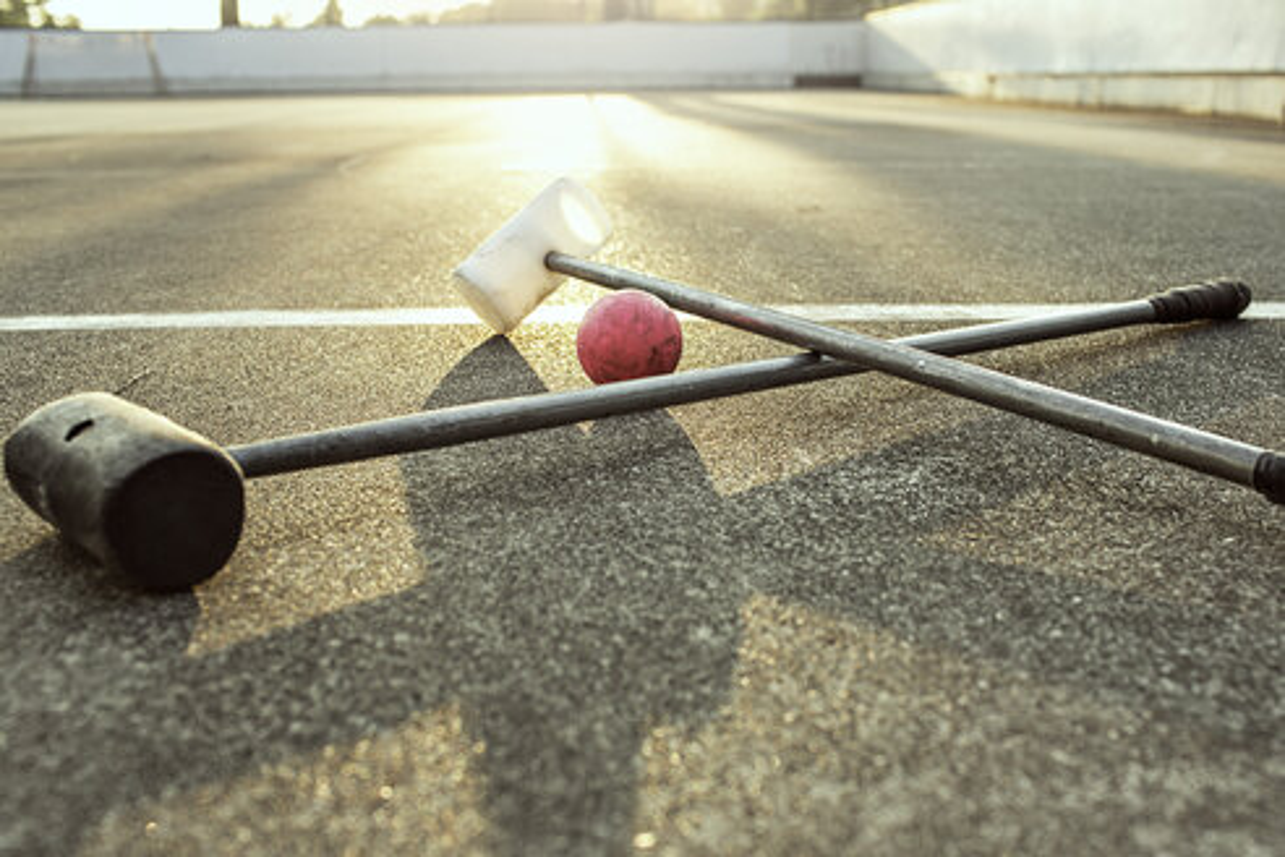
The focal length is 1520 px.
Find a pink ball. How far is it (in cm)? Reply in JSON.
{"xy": [628, 338], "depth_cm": 94.4}
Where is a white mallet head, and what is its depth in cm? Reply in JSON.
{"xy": [526, 252], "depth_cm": 107.9}
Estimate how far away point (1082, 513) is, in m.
0.775
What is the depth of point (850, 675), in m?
0.656
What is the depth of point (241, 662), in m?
0.663
